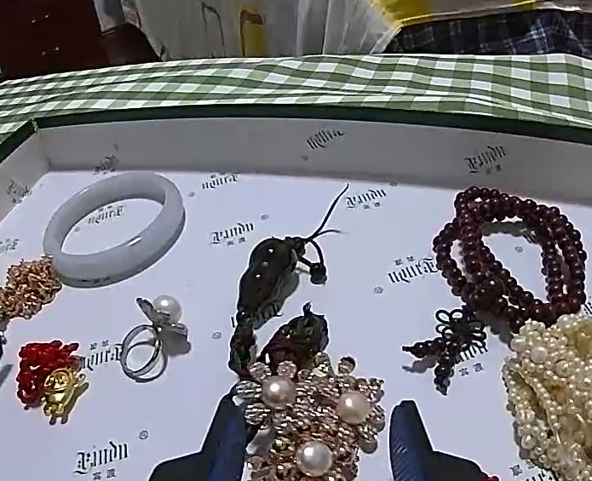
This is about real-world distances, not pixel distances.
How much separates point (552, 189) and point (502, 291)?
7.3 cm

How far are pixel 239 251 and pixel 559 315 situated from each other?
0.123 meters

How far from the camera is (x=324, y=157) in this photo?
238 mm

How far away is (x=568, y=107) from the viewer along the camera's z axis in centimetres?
32.2

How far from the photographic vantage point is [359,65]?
381mm

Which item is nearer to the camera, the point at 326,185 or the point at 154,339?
the point at 154,339

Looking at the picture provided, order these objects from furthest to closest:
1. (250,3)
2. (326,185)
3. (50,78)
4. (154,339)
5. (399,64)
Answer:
(250,3)
(50,78)
(399,64)
(326,185)
(154,339)

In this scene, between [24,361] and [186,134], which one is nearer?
[24,361]

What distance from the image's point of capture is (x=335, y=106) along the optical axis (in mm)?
226

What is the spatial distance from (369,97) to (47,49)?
1.947 meters

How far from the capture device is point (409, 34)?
451 millimetres

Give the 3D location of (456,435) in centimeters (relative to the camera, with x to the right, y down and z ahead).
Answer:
(4.6, 5.5, 13.7)

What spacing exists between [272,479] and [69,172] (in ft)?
0.745

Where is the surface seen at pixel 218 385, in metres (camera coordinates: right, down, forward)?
(-0.025, 0.046, 0.162)

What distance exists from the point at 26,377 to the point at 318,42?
0.400 metres

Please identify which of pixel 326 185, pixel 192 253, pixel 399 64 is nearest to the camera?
pixel 192 253

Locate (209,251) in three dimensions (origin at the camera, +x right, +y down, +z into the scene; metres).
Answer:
(-0.035, 0.004, 0.213)

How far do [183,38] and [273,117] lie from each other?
2.894ft

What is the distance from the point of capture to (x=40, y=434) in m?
0.154

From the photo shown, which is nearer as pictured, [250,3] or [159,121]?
[159,121]

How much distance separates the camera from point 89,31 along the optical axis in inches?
73.53

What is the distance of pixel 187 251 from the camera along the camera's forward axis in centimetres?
21.6

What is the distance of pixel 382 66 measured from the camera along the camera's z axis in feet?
1.237
